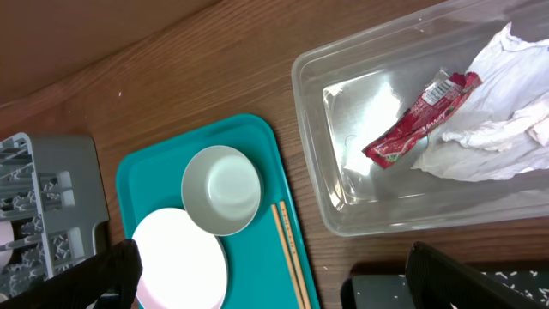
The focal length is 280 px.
> gripper aperture needed for the white bowl near (220,184)? Use a full sentence.
A gripper closing on the white bowl near (220,184) needs an opening of about 112 mm.
> How far off is the white bowl near (220,184) from whoever took this picture? Use a full sentence.
The white bowl near (220,184) lies at roughly 418 mm from the camera.
